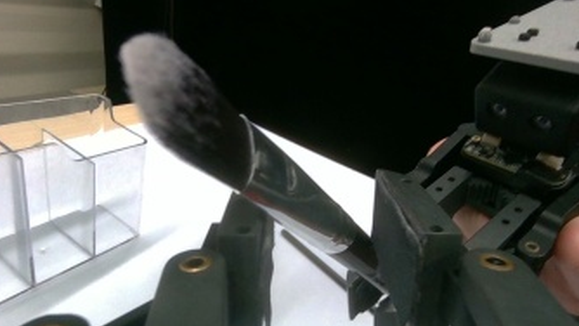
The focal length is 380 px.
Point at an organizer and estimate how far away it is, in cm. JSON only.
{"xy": [33, 165], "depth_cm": 20.2}
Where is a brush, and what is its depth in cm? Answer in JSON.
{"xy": [195, 122], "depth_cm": 5.6}
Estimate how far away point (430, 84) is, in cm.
83.8
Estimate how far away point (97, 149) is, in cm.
28.0
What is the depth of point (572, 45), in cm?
14.2
